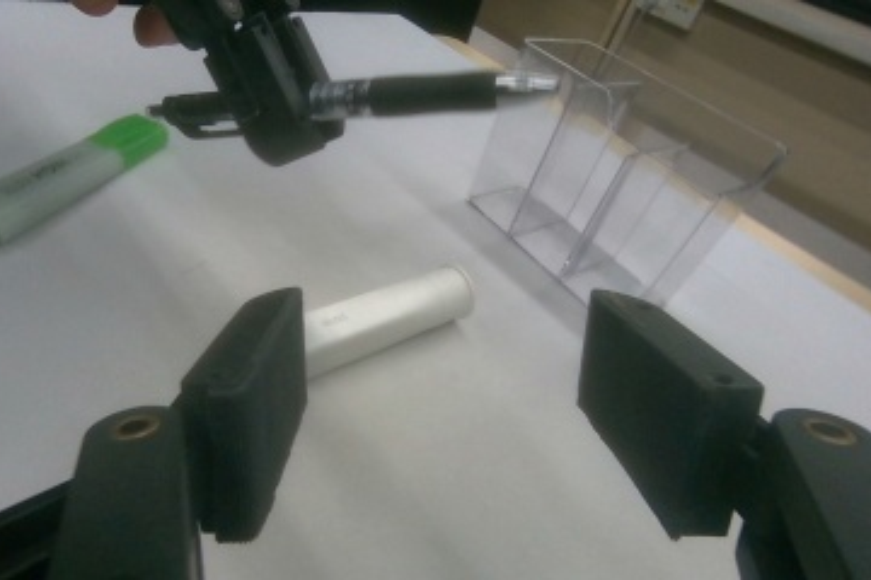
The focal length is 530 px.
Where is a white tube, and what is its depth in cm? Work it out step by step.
Location: (366, 322)
Endpoints: (376, 290), (393, 343)
Size in pixels = √((393 - 376)² + (343 - 290)²) = 56 px
Physical size ≈ 2.3 cm
Distance from the camera = focal length × physical size / size in pixels = 530 × 2.3 / 56 = 21.8 cm
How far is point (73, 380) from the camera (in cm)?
18.4
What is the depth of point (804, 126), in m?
1.336
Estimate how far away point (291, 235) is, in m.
0.271
